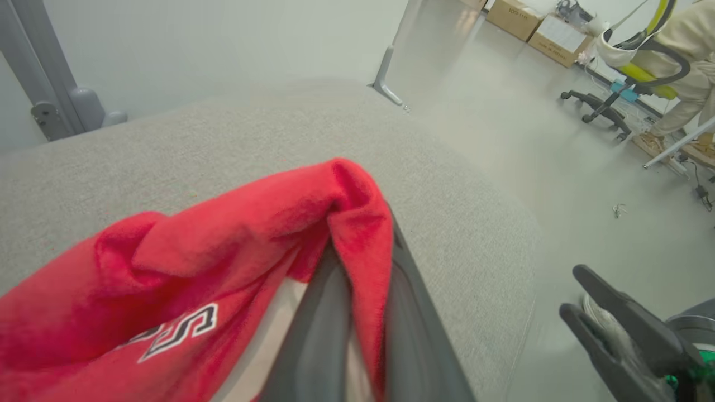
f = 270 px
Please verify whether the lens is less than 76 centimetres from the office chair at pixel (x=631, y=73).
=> no
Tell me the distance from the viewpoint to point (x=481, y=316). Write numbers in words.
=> twenty-nine centimetres
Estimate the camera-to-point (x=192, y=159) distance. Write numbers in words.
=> twenty-nine centimetres
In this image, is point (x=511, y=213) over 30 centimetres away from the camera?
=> yes
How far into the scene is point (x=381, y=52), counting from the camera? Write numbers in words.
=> one hundred nine centimetres
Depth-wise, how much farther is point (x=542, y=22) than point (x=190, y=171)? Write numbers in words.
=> two hundred fifty-three centimetres
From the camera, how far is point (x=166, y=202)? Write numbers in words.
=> twenty-four centimetres
